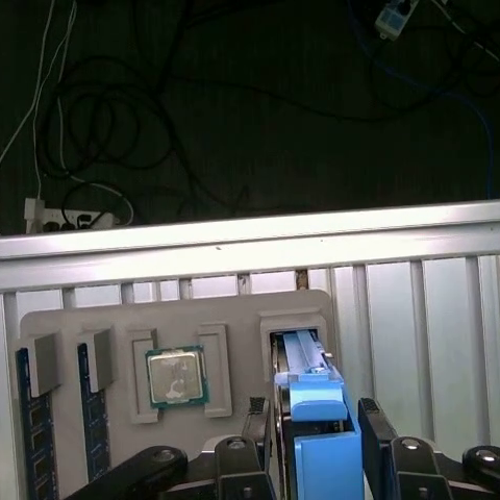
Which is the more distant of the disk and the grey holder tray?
grey holder tray
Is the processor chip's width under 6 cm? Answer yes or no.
yes
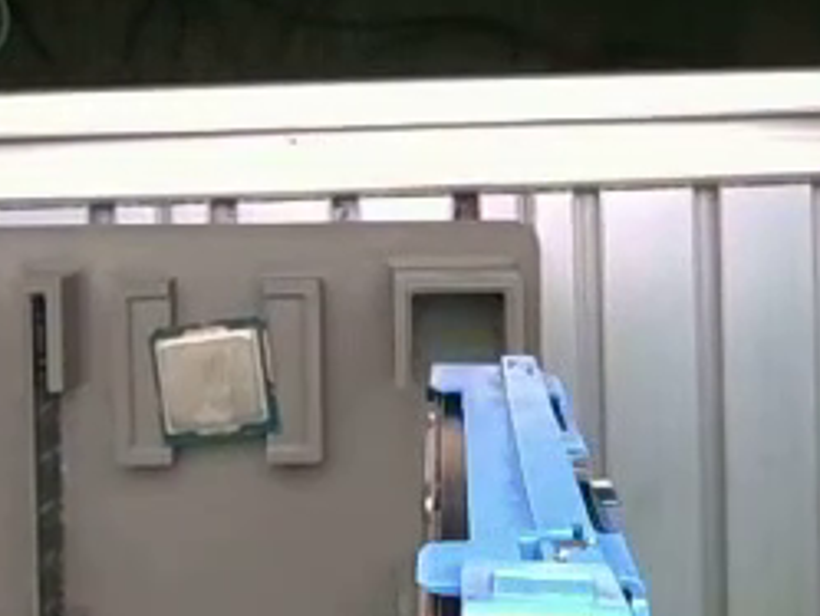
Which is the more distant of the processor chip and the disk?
processor chip
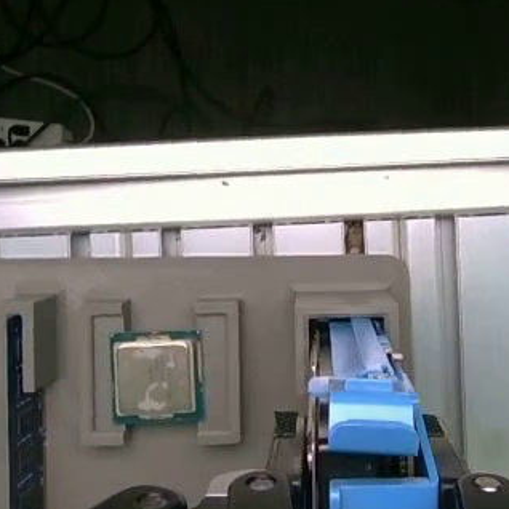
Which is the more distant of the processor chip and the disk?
processor chip
